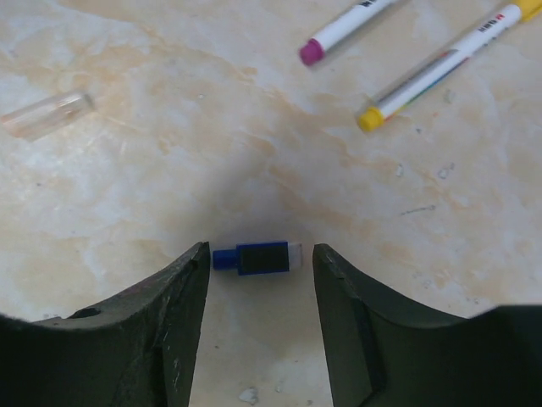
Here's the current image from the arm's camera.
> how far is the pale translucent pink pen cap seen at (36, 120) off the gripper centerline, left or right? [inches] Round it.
Left: 4 inches
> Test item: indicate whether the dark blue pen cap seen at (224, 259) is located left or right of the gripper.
Left
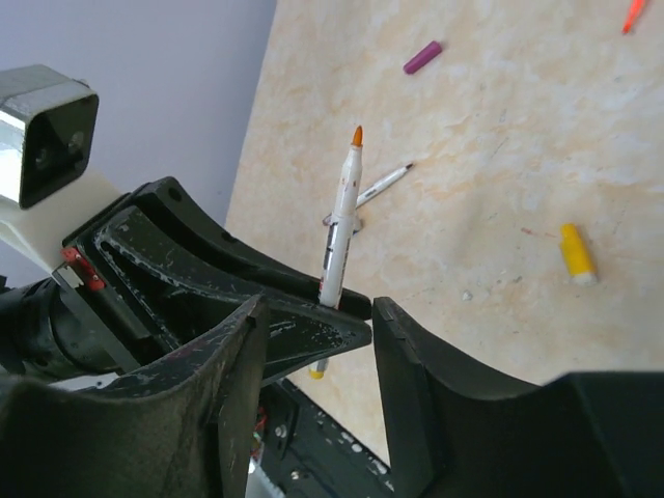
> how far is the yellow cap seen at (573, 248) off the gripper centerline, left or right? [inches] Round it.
Right: 6 inches
